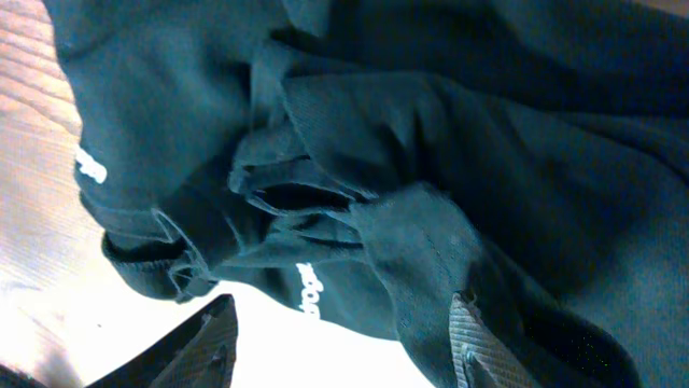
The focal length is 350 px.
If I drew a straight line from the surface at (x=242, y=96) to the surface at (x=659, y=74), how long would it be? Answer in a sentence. A string stretched from the surface at (x=242, y=96) to the surface at (x=659, y=74) would measure 15.0 centimeters.
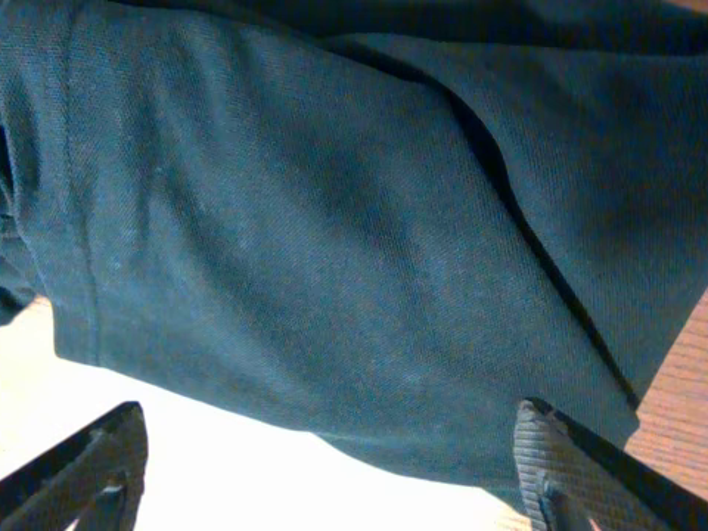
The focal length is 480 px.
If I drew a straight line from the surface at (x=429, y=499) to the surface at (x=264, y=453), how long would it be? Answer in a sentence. A string stretched from the surface at (x=429, y=499) to the surface at (x=264, y=453) would measure 8.0 centimeters.
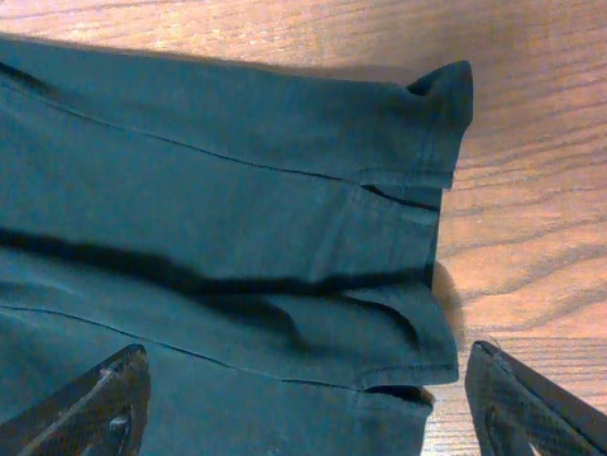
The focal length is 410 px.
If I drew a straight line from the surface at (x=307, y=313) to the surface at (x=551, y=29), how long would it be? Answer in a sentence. A string stretched from the surface at (x=307, y=313) to the surface at (x=551, y=29) would measure 19.0 centimeters.
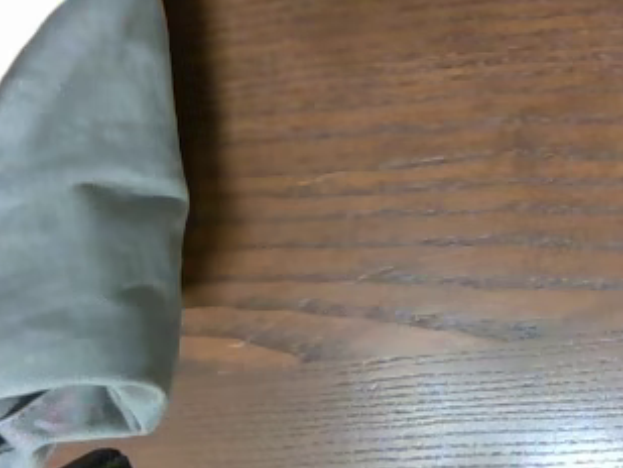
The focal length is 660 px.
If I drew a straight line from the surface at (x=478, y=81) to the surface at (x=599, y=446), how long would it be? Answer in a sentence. A string stretched from the surface at (x=478, y=81) to the surface at (x=599, y=446) would measure 14.6 centimeters.
